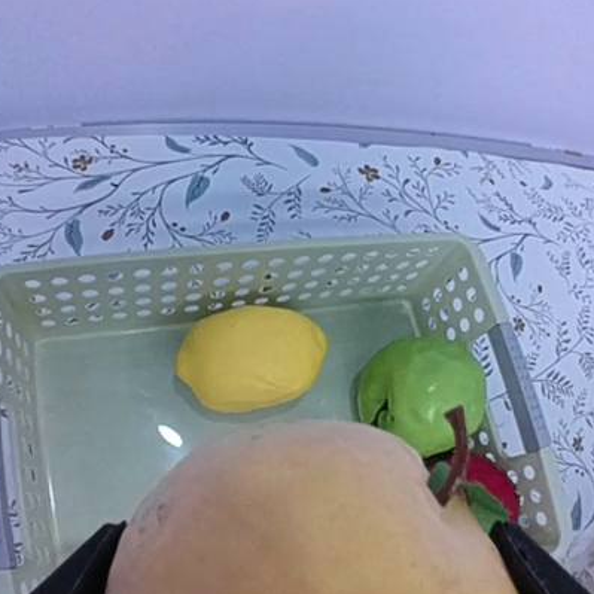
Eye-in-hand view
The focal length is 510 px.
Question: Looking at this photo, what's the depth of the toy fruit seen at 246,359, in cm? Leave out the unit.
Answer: 26.3

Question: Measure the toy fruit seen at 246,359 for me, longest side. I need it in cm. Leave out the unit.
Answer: 8.1

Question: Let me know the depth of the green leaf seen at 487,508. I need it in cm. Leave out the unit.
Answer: 8.9

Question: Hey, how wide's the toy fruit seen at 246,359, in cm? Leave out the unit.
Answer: 5.7

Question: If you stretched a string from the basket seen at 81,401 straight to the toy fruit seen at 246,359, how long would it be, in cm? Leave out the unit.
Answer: 11.0

